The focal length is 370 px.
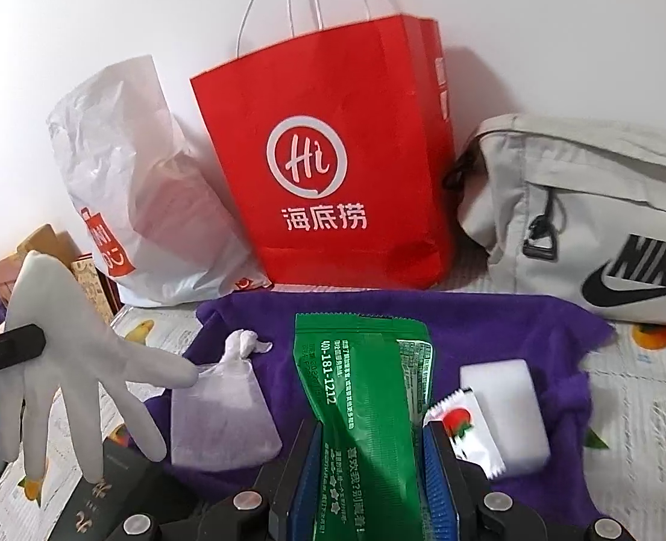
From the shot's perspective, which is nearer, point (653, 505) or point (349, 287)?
point (653, 505)

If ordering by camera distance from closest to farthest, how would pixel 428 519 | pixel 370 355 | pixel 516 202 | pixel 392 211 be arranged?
1. pixel 428 519
2. pixel 370 355
3. pixel 516 202
4. pixel 392 211

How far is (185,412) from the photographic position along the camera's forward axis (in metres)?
0.278

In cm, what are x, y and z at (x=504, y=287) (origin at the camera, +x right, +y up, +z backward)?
(16.6, -1.2, -33.6)

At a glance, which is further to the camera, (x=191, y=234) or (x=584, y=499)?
(x=191, y=234)

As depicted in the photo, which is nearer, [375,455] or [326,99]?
[375,455]

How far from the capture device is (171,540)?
0.060 m

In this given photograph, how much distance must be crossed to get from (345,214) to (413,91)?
139 mm

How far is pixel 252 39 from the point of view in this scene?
15.96 inches

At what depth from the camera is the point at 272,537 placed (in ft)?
0.207

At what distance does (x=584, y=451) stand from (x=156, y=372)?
29.5 cm

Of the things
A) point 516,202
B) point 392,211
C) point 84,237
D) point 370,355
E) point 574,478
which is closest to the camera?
point 370,355

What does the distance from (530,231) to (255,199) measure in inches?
11.03

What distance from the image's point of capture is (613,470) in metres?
0.172

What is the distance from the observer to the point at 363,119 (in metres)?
0.301

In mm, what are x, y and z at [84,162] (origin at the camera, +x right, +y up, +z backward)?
(-293, 140, -355)

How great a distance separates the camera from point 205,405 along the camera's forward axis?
28.7cm

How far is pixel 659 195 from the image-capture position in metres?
0.218

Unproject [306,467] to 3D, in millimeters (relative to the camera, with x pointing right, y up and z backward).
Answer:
(-8, -51, -88)

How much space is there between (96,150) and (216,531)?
426 mm

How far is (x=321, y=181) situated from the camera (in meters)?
0.351

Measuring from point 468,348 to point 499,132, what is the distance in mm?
190

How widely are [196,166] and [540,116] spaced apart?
0.430 metres
